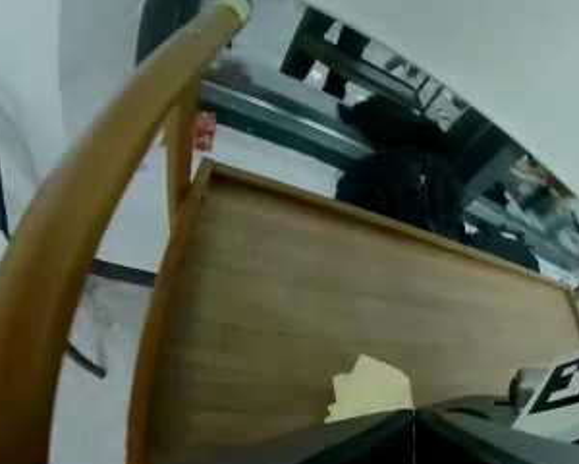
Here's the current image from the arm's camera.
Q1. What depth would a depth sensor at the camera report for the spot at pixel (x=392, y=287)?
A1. 27.9 cm

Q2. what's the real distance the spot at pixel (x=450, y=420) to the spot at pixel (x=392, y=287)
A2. 21.4 cm

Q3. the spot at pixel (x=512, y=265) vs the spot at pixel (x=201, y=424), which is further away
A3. the spot at pixel (x=512, y=265)

